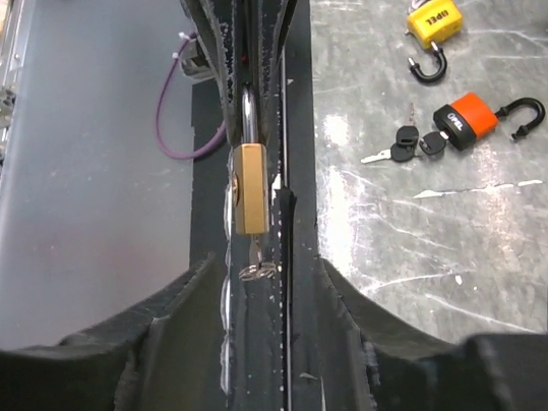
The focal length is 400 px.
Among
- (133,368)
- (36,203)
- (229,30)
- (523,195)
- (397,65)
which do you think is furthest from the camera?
(36,203)

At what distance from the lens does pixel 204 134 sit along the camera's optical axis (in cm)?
51.8

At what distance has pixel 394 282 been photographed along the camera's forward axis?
0.38 m

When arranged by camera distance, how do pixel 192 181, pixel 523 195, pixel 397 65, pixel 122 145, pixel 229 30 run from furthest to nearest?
pixel 122 145 → pixel 192 181 → pixel 397 65 → pixel 523 195 → pixel 229 30

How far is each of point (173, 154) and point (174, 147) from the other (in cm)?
1.2

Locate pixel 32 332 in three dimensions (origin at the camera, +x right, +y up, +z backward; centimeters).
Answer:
(-33.4, -17.4, -54.4)

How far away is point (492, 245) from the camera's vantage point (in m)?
0.36

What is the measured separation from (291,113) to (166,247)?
224mm

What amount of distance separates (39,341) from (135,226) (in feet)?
0.69

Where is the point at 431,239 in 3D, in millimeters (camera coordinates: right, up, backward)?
(151, -33, -381)

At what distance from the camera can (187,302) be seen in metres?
0.10

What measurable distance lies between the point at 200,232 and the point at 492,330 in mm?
320

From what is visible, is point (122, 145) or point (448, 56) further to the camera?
point (122, 145)

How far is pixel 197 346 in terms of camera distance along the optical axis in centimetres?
11.2

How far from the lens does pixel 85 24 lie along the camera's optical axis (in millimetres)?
694

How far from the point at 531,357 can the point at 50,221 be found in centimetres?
66.1

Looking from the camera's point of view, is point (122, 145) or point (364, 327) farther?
point (122, 145)

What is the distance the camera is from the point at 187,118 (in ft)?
1.77

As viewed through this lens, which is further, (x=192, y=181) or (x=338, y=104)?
(x=192, y=181)

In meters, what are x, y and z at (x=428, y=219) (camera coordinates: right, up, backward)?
(0.150, -0.013, -0.387)

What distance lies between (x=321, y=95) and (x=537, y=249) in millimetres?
275

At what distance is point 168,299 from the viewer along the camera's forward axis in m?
0.10

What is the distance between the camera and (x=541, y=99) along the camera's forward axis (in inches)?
14.90
